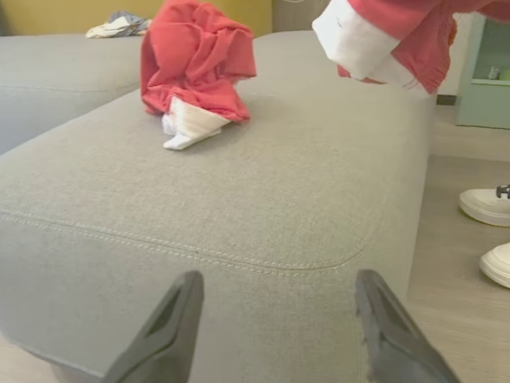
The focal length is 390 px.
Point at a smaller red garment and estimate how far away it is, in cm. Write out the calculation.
Pixel: (195, 45)
Edge pixels: (142, 46), (253, 57)
Size in the image = √((253 − 142)² + (57 − 46)²) = 112 px
True size ≈ 13.0 cm
Depth = focal length × true size / size in the image = 390 × 13.0 / 112 = 45.3 cm
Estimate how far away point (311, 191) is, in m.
0.38
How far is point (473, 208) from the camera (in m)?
0.94
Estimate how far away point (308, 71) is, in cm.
68.2
